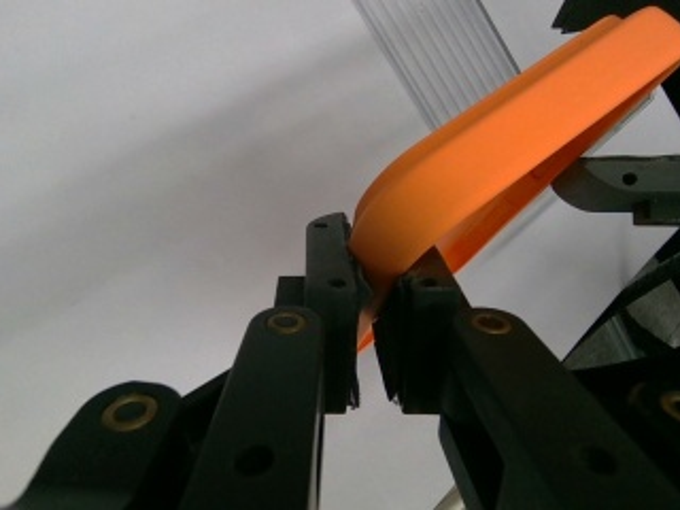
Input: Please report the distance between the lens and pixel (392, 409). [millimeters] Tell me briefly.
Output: That's 256 mm.
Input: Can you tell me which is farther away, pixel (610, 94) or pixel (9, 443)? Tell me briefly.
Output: That would be pixel (9, 443).
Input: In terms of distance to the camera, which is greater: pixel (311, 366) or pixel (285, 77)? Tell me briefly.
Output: Pixel (285, 77) lies farther out.
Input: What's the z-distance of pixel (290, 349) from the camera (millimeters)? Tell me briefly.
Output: Around 68 mm.
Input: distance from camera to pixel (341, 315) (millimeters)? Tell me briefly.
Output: Looks like 82 mm.
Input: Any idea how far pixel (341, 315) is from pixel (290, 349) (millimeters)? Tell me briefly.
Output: I get 16 mm.
